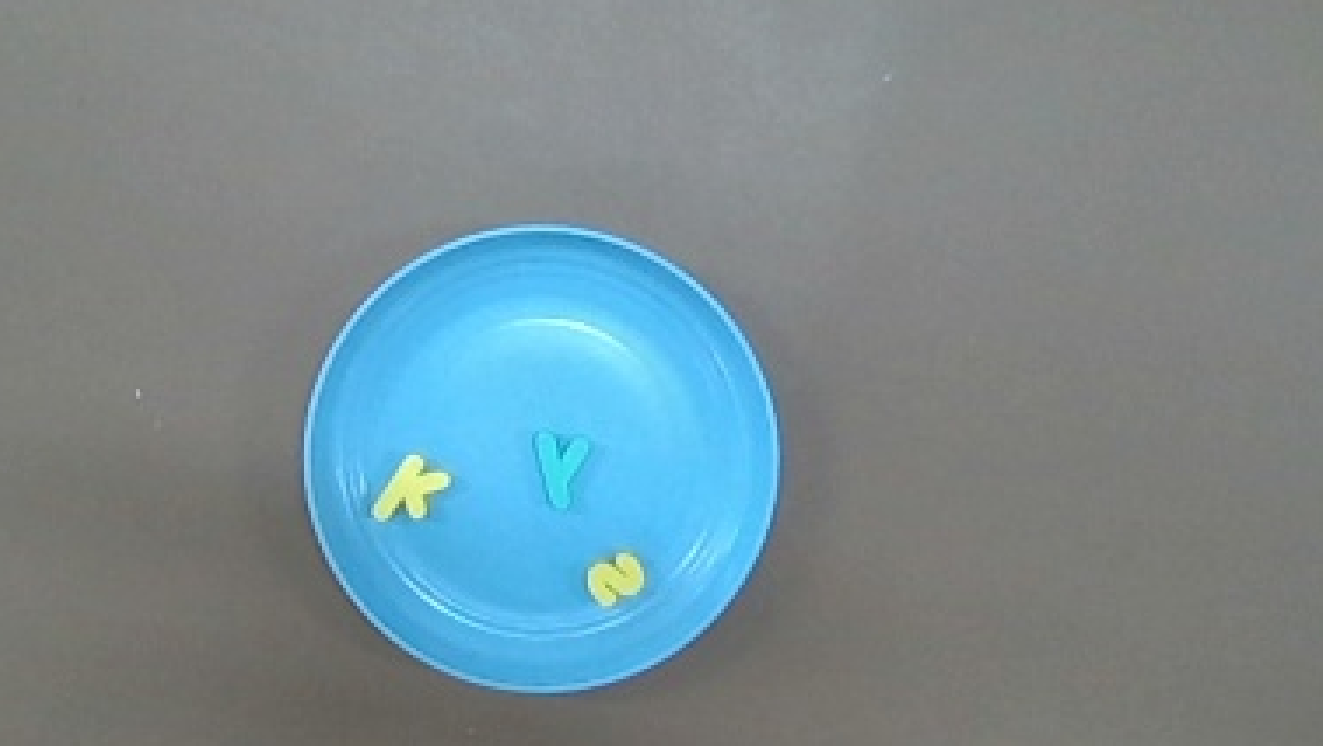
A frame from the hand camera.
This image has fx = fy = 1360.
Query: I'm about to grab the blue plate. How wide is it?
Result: 19.8 cm
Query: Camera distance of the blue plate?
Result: 58.4 cm
